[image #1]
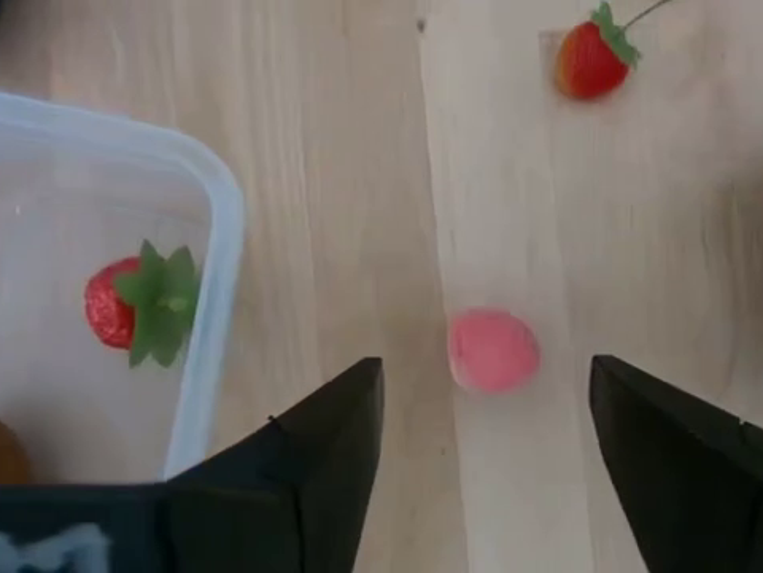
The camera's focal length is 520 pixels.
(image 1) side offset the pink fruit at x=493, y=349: Right: 0.008 metres.
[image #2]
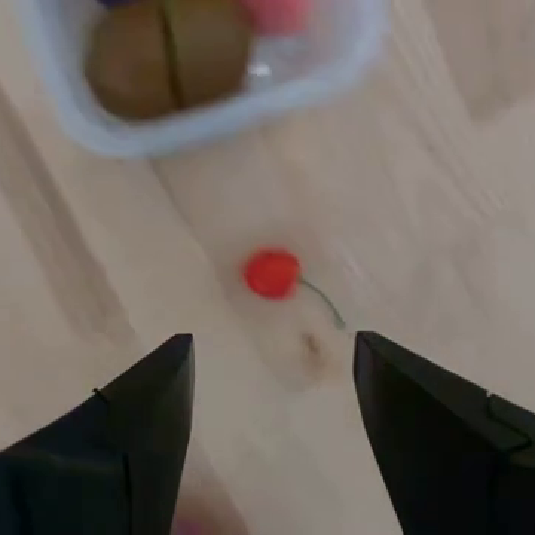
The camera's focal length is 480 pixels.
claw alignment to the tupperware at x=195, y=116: Left: 0.022 metres; up: 0.047 metres.
